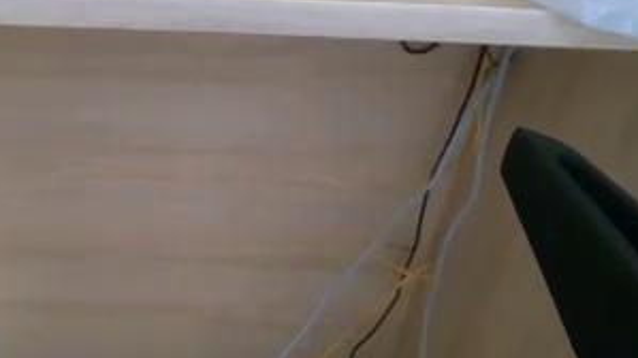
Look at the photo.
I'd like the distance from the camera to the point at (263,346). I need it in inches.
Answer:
44.1
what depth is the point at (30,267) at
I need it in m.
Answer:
0.945
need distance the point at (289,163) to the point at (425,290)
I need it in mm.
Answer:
282
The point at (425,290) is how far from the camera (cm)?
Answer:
103.7
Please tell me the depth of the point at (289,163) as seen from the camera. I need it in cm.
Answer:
93.1
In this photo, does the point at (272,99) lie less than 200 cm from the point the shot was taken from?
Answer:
Yes
